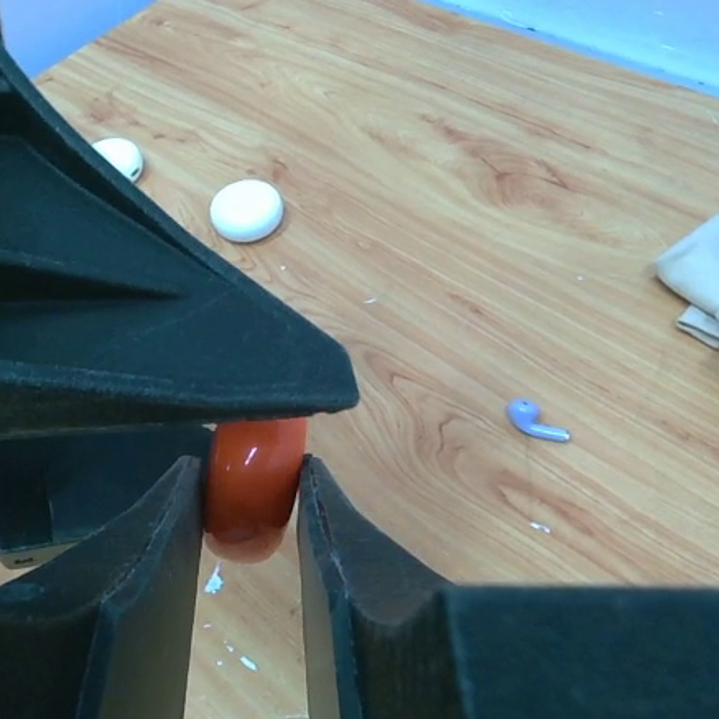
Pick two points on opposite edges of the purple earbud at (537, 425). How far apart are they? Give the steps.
True size ≈ 3.0 cm
Opposite edges: (510, 402), (556, 441)
Apparent size = √((556 - 510)² + (441 - 402)²) = 60 px
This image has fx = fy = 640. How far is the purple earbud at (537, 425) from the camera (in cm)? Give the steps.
Distance = focal length × true size / apparent size = 640 × 3.0 / 60 = 32.0 cm
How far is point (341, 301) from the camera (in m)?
0.398
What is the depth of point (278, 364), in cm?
11.3
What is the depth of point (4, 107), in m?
0.116
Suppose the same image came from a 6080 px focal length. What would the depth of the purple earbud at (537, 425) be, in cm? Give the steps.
Distance = focal length × true size / apparent size = 6080 × 3.0 / 60 = 304.0 cm
